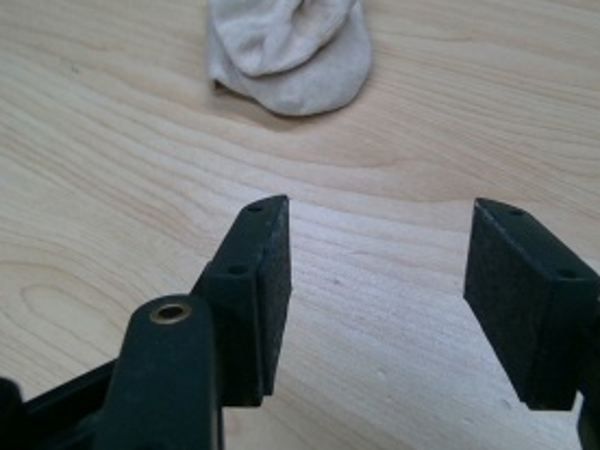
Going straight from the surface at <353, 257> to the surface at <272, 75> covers 9.5 centimeters.
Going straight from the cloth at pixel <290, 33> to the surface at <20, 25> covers 18.3 centimeters.
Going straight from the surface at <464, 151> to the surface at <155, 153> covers 14.3 centimeters.
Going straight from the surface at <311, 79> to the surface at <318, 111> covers 1.5 centimeters.
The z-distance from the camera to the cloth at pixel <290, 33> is 22.2 centimeters.
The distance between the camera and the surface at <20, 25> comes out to 29.8 centimeters.
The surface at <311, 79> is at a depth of 22.2 centimeters.
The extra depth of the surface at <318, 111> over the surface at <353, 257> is 4.2 centimeters.
